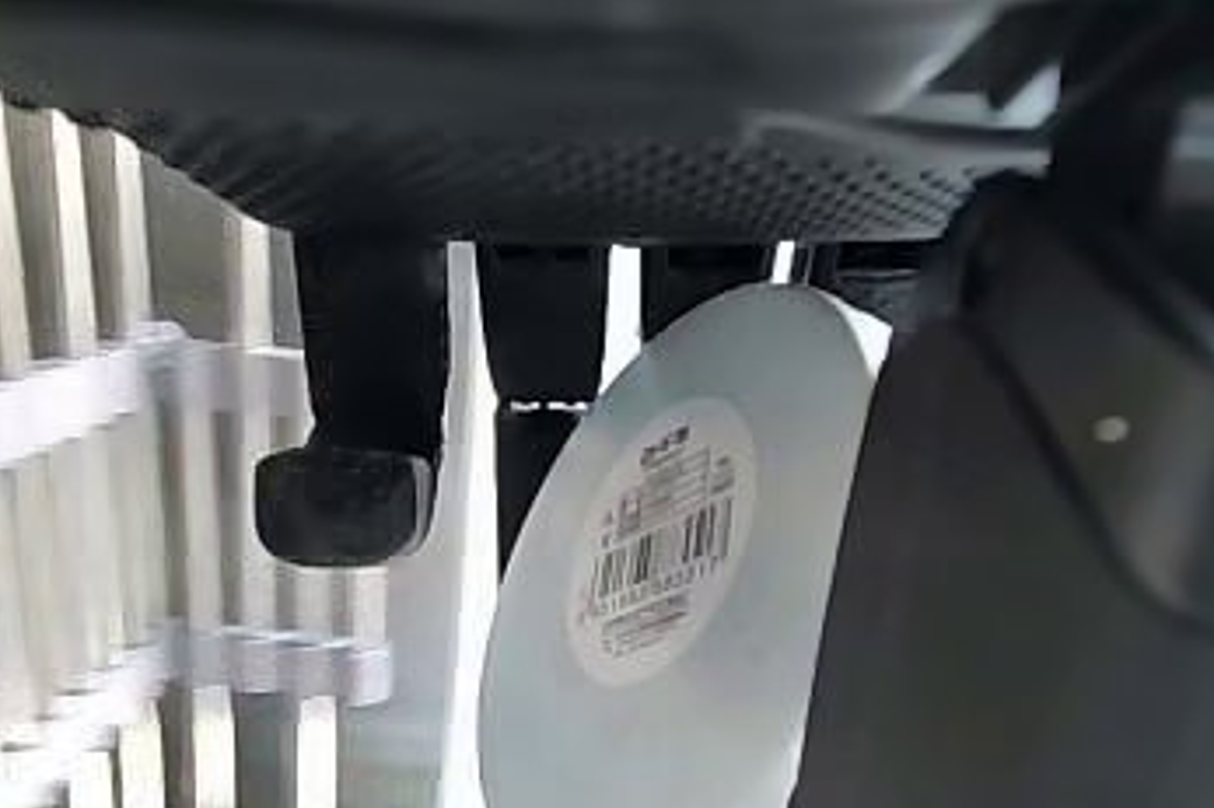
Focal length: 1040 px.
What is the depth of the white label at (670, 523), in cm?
9.9
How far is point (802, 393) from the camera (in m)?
0.089
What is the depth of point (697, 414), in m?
0.101
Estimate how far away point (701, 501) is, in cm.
9.6
